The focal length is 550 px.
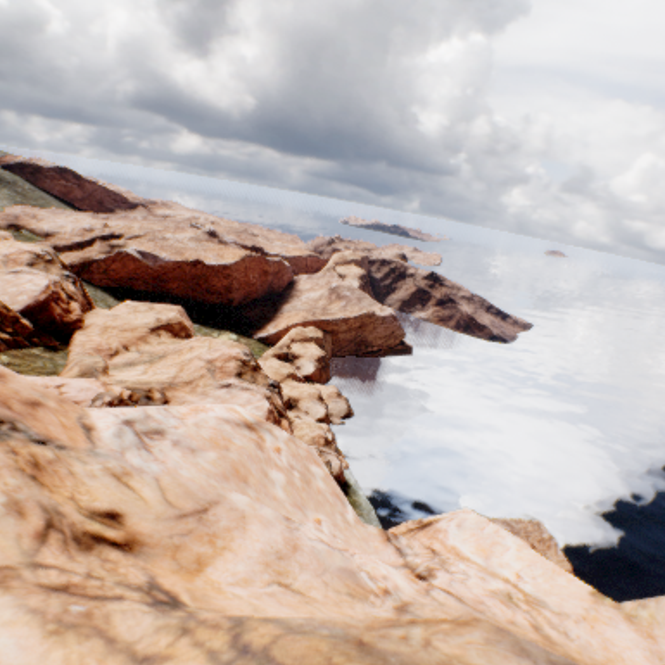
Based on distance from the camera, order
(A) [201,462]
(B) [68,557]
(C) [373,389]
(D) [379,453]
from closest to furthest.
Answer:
1. (B) [68,557]
2. (A) [201,462]
3. (D) [379,453]
4. (C) [373,389]

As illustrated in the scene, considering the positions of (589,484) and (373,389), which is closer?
(589,484)

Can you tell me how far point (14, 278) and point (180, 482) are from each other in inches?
2007

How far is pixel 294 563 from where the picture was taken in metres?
9.84

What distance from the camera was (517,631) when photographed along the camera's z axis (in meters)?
10.6

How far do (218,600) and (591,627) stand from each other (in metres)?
8.85

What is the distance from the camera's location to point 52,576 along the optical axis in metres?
6.56

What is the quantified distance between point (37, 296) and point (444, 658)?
176 feet

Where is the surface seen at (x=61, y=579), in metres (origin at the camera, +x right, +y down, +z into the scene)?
(-3.30, 3.03, 6.51)

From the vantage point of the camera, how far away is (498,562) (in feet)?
47.6

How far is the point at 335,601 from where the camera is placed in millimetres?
9177

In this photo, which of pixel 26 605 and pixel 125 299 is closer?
pixel 26 605

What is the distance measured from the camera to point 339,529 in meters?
14.5

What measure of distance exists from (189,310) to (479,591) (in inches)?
2833

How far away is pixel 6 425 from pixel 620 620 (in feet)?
43.2

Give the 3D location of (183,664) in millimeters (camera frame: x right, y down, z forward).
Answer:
(-1454, 3259, 5199)

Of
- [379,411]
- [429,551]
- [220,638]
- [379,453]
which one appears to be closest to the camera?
[220,638]

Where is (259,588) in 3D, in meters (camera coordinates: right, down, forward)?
(-1.17, 4.13, 8.62)

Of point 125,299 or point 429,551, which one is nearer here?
point 429,551

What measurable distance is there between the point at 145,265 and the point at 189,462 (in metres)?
68.3

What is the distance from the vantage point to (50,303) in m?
51.5

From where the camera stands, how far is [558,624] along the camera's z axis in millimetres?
11720

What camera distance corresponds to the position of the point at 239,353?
51.7m
